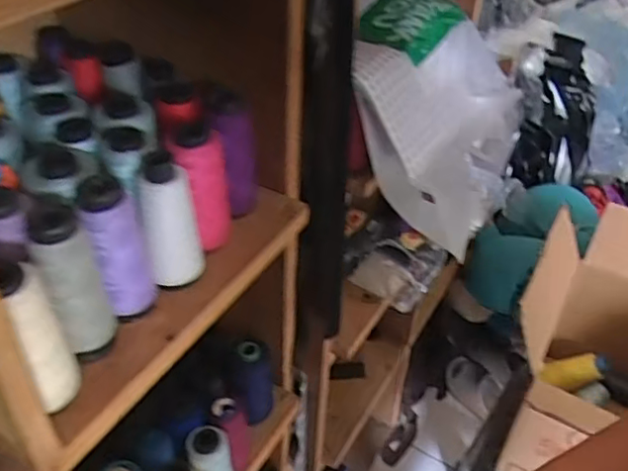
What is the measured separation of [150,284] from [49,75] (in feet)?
0.694

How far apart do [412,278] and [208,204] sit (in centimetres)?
53.4

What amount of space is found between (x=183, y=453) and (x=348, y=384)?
0.664m

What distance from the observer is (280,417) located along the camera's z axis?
818 millimetres

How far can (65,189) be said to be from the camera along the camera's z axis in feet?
1.437

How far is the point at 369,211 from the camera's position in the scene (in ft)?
3.423

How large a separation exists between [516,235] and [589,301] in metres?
0.443

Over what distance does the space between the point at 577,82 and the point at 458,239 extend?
46.38 inches

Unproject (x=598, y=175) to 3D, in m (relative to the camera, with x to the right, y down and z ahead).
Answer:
(0.970, -0.204, 2.087)

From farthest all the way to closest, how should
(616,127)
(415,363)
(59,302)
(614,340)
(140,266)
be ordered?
(616,127) → (415,363) → (614,340) → (140,266) → (59,302)

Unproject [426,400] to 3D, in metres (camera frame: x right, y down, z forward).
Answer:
(0.291, 0.425, 1.582)

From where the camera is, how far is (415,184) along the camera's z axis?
0.712 meters

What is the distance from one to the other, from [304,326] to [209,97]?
44.8cm

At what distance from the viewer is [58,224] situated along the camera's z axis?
388mm

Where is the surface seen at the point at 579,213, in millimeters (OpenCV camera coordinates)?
(627, -53, 1449)

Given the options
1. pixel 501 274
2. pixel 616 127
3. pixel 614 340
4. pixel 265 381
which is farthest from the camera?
pixel 616 127

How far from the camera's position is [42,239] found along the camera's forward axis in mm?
382

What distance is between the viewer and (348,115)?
65.5 centimetres

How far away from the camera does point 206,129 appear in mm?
503

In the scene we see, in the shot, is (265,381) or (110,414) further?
(265,381)

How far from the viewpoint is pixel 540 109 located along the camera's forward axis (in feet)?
5.117

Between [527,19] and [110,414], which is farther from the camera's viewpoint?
[527,19]

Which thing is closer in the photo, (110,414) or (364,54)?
(110,414)
